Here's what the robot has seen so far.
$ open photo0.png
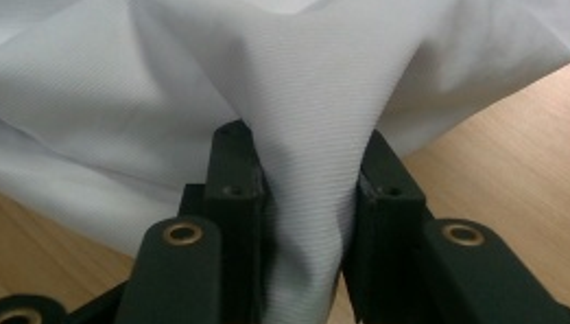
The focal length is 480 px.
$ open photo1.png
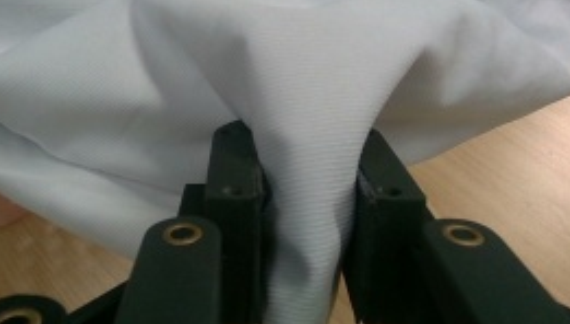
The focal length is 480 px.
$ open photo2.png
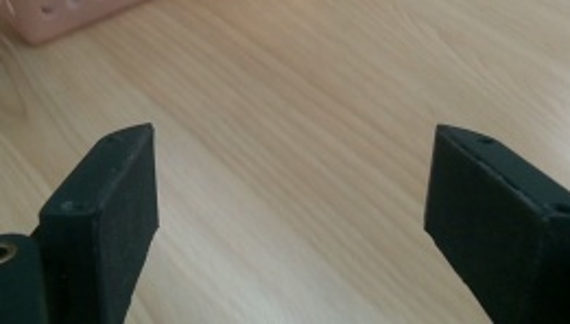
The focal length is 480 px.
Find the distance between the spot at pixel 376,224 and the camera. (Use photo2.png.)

8.5 in

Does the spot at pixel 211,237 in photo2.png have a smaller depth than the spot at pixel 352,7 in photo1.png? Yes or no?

No

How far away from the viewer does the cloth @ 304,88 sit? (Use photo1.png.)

3.3 in

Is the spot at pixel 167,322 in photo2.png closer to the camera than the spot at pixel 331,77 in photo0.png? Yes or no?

No

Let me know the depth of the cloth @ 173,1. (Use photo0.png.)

3.7 in

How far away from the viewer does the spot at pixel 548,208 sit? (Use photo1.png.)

13.1 in

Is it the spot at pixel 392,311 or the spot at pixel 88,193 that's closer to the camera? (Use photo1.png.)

The spot at pixel 392,311

